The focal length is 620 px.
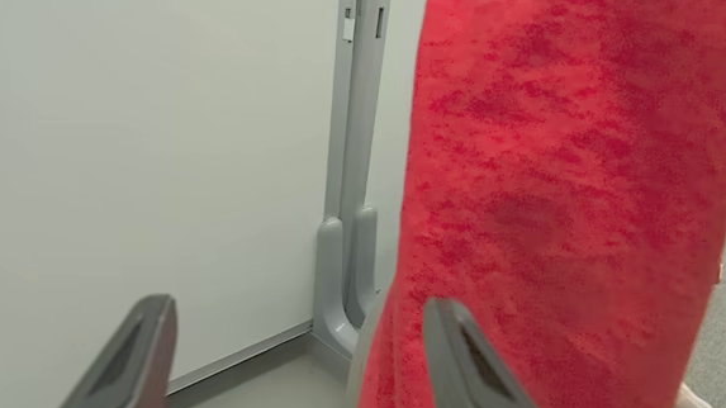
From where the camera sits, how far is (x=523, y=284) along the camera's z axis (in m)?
0.141

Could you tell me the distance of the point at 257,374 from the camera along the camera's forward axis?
2.883 ft

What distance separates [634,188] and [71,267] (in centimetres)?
57.9

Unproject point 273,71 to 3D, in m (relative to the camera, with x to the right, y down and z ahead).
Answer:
(-0.099, -0.148, 0.699)

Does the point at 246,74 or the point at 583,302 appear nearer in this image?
the point at 583,302

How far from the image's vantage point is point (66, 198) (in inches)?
22.26

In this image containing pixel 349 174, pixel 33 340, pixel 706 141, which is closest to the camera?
pixel 706 141

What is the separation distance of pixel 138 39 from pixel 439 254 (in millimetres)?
510

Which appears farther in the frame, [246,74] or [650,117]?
[246,74]

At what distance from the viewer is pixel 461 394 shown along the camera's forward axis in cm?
8.6

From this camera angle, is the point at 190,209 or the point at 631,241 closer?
the point at 631,241

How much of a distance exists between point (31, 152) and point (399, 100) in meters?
0.491

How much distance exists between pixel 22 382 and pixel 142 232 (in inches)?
8.04

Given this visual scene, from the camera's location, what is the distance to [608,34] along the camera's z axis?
0.139 metres

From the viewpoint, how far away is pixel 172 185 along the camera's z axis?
65.1 centimetres

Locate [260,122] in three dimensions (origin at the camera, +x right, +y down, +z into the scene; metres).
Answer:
(-0.116, -0.094, 0.710)

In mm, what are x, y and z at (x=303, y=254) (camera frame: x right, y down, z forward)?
(-79, 67, 838)

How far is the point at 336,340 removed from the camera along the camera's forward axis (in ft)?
2.857

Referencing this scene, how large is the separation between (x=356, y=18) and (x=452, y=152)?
0.655 metres

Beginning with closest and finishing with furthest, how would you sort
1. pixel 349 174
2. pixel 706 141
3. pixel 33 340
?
pixel 706 141, pixel 33 340, pixel 349 174

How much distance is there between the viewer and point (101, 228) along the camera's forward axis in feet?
1.982

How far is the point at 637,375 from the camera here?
13.4 cm

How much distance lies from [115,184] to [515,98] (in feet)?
1.752
